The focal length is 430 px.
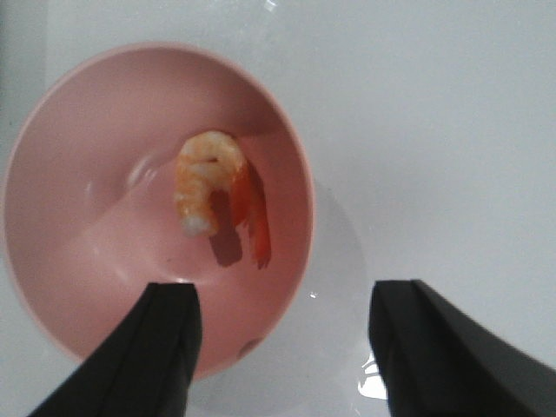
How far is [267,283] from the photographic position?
0.19m

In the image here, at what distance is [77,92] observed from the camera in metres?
0.19

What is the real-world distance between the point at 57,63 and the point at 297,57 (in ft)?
0.46

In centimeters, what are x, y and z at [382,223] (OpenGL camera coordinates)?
(5.6, -1.3, -22.5)

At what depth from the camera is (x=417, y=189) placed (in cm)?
22.2

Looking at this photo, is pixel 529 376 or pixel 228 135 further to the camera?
pixel 228 135

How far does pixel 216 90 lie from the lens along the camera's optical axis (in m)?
0.20

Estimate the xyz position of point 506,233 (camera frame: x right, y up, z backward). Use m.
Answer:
(0.115, -0.017, -0.216)

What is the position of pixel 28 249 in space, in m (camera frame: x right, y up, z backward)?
(-0.109, -0.023, -0.190)

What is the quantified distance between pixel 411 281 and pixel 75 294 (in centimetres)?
15.1

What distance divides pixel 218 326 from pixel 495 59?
0.19 m

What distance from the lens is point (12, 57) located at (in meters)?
0.26

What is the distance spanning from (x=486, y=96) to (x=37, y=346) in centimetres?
28.3

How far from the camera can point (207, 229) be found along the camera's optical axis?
0.693ft

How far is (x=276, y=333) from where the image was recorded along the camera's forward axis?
0.23 meters

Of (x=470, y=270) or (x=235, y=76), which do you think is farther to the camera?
(x=470, y=270)

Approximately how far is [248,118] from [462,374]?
143 mm

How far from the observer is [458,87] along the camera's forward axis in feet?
0.72

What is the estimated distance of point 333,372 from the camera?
228 millimetres

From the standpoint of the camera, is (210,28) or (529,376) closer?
(529,376)

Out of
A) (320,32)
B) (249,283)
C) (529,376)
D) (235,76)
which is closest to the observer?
(529,376)

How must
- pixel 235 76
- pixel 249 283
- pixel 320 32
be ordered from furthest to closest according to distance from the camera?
pixel 320 32 → pixel 249 283 → pixel 235 76

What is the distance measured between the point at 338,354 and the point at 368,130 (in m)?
0.12
